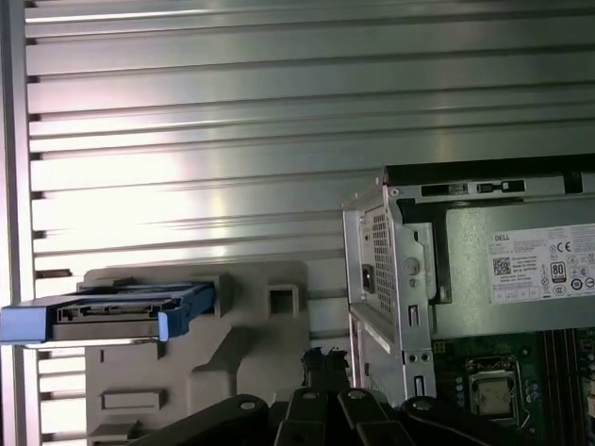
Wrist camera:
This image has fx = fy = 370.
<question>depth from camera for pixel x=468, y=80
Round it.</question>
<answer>39 cm</answer>
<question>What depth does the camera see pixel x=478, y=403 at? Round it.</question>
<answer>35 cm</answer>
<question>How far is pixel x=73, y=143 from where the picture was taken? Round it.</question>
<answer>38 cm</answer>
